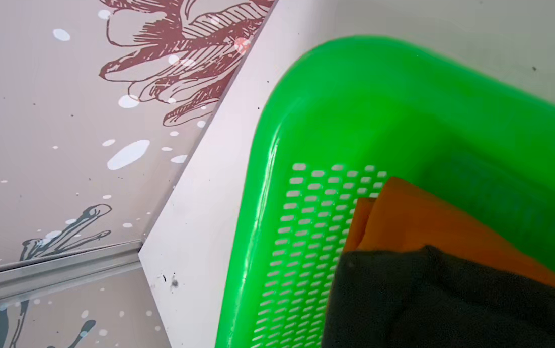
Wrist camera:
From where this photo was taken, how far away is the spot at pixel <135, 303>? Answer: Approx. 0.646 meters
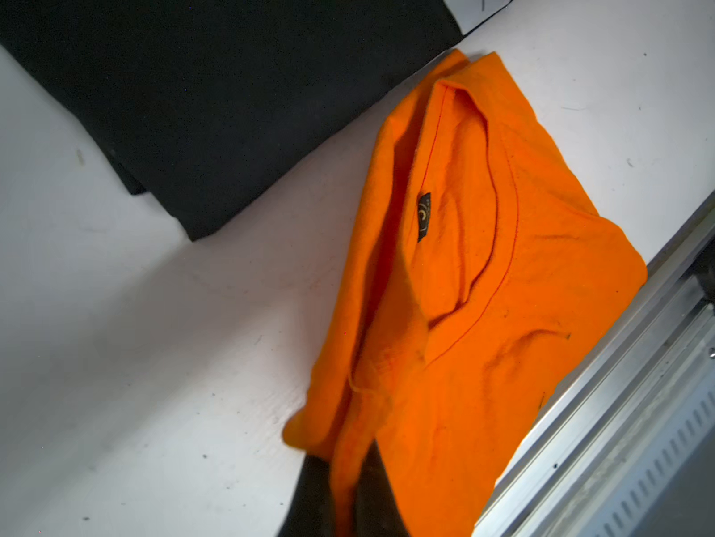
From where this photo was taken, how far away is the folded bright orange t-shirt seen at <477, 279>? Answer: Approx. 0.182 meters
